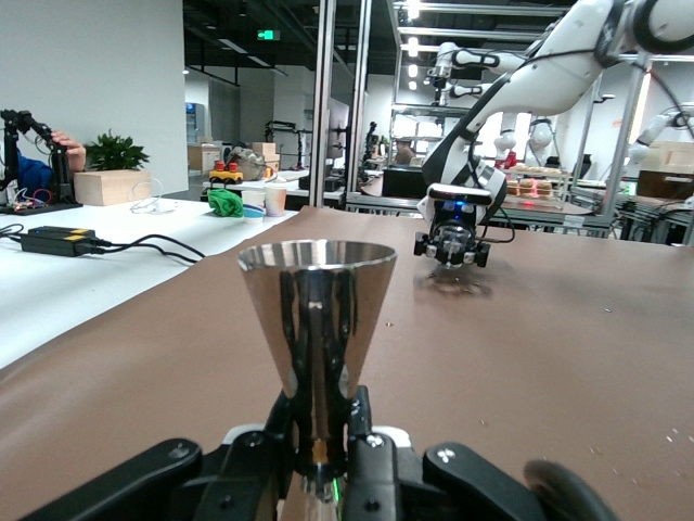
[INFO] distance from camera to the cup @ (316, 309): 106mm.
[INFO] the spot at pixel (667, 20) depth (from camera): 584mm.
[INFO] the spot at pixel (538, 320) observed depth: 590mm.
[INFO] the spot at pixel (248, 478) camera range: 95mm.
